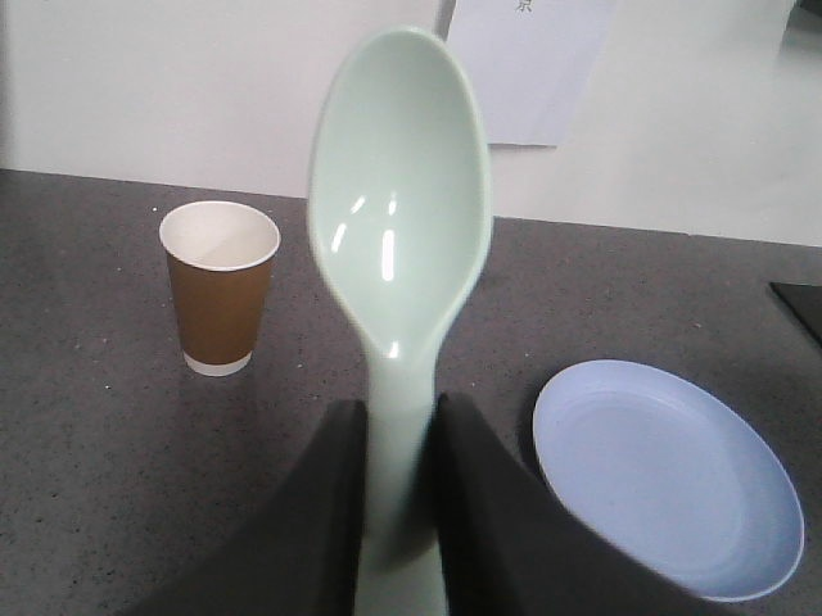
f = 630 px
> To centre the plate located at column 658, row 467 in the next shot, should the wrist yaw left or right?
right
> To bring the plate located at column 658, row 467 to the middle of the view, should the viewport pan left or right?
right
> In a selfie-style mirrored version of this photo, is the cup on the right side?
yes
